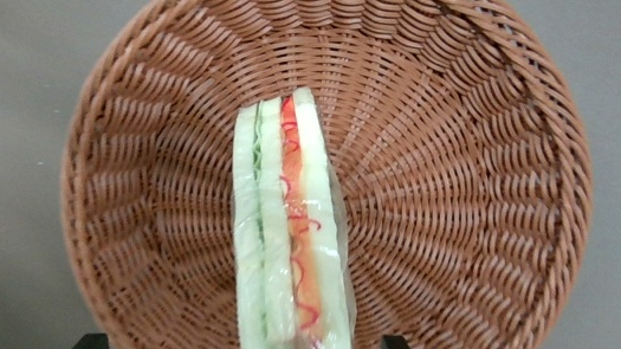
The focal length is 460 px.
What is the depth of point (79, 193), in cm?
26.0
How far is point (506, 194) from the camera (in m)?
0.273
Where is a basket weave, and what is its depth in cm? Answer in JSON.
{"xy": [457, 142], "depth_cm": 27.8}
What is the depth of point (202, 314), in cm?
32.0
